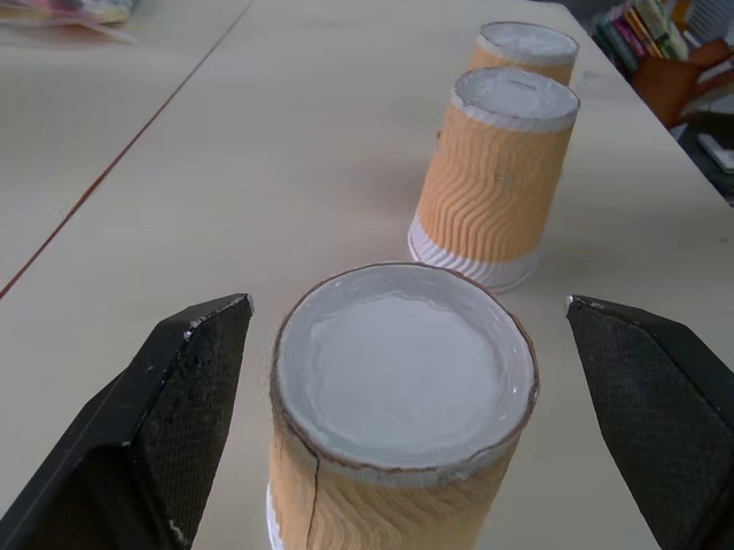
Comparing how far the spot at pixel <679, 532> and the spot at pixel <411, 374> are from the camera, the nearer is the spot at pixel <679, 532>.
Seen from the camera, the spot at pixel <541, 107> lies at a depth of 18 centimetres.
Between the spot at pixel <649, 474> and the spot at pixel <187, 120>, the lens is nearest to the spot at pixel <649, 474>.
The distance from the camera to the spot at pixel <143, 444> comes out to 6 centimetres.
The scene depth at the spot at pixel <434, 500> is 8 centimetres.
